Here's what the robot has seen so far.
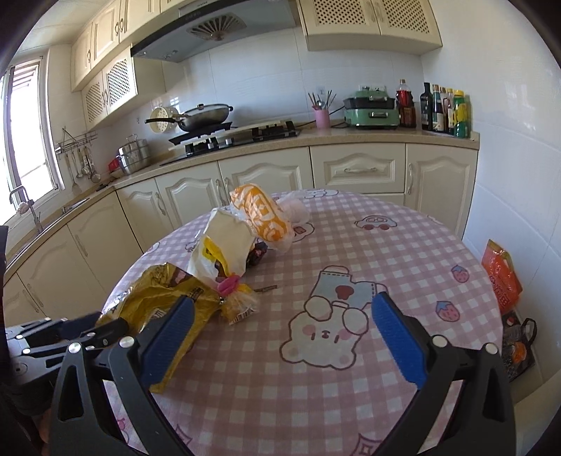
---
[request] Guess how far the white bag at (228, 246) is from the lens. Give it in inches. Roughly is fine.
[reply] 10
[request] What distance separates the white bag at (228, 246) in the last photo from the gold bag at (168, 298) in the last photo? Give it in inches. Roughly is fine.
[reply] 4
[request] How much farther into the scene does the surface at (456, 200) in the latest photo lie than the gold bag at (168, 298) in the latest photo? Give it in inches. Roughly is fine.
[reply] 24
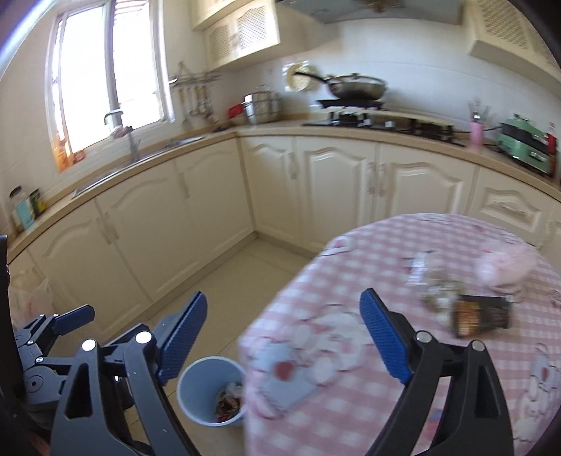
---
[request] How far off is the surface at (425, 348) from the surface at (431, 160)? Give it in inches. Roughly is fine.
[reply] 32
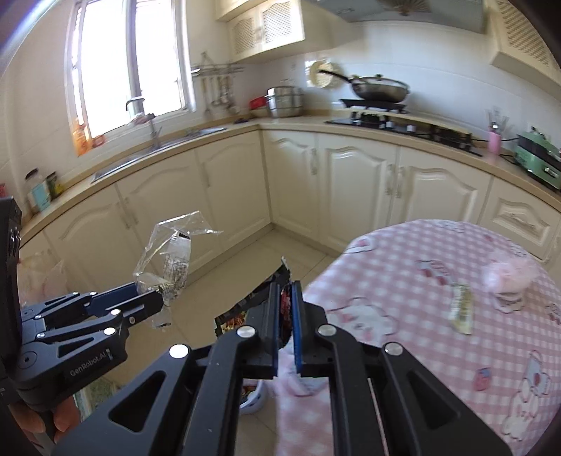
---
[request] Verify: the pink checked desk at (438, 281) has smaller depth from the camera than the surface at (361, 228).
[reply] Yes
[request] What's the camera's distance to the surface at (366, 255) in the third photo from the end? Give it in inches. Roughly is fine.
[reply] 11
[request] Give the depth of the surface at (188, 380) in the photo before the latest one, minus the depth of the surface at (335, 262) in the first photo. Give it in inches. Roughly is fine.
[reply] 11
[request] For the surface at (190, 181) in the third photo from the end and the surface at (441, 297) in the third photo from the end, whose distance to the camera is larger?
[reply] surface at (190, 181) in the third photo from the end
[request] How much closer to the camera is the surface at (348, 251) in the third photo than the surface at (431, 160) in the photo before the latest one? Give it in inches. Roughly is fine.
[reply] 12
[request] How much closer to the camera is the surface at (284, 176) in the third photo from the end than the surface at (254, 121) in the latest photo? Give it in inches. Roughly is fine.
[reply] 17
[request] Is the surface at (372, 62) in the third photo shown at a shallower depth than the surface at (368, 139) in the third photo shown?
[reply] No
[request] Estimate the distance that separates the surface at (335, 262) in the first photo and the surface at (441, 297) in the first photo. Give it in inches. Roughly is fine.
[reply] 6
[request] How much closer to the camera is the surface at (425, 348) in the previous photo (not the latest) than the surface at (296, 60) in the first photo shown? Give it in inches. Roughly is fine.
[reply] 38
